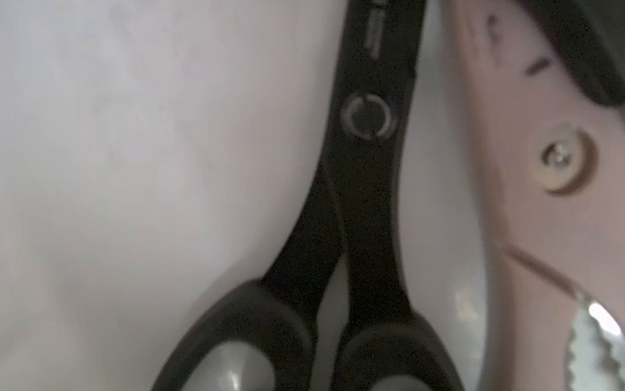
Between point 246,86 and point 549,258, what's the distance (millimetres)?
65 millimetres
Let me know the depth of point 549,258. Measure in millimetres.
80 millimetres
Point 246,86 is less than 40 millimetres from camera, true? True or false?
false
